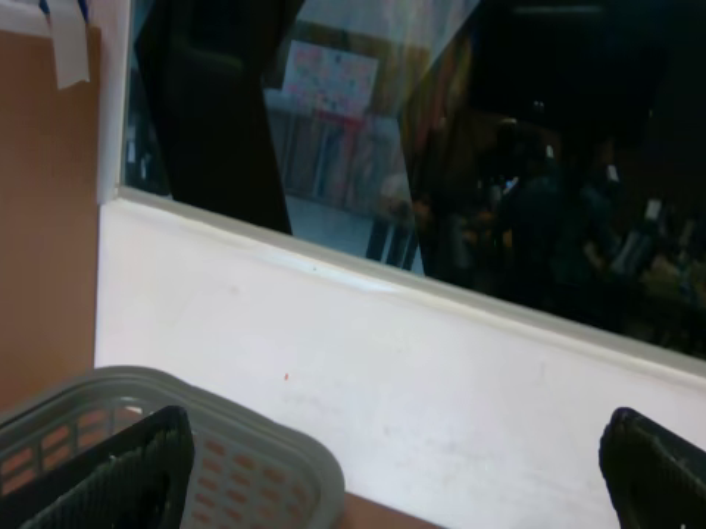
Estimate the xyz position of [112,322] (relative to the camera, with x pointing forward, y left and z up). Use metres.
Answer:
(0.819, 0.393, -0.096)

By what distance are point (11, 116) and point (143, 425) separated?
658 millimetres

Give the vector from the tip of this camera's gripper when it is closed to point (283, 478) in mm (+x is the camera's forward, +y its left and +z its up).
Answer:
(375, 74, -174)

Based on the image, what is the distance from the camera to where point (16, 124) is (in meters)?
0.60

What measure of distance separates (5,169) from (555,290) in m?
0.71

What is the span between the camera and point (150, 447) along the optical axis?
0.08 meters

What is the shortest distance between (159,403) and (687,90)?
693 millimetres

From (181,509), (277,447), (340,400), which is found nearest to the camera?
(181,509)

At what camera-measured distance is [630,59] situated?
54.0 centimetres

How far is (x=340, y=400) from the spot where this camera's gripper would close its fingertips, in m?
0.67

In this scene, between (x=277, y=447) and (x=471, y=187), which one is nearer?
(x=277, y=447)

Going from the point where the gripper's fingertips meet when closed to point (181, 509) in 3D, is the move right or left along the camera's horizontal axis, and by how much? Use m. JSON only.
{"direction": "left", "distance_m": 0.041}

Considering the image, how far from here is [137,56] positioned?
73.0 cm

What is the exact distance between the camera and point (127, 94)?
0.74m

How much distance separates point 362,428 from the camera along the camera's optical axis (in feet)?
2.42

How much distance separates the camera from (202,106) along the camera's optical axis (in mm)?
721

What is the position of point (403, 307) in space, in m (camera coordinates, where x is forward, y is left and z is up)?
(0.668, -0.073, -0.061)

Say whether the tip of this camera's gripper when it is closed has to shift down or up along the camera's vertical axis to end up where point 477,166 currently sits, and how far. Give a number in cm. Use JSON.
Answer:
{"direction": "up", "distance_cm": 16.4}

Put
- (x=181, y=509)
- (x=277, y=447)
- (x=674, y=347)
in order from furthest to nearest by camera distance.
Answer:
(x=674, y=347), (x=277, y=447), (x=181, y=509)

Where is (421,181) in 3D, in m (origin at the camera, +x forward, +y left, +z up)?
(0.654, -0.095, 0.114)

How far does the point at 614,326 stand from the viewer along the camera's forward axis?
62.8 centimetres

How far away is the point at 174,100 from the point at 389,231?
375 mm

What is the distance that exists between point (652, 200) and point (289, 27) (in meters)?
0.53

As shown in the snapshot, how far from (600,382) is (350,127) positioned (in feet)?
1.60

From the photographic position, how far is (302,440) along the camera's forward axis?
474mm

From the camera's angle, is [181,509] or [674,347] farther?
[674,347]

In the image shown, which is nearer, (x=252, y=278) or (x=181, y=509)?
(x=181, y=509)
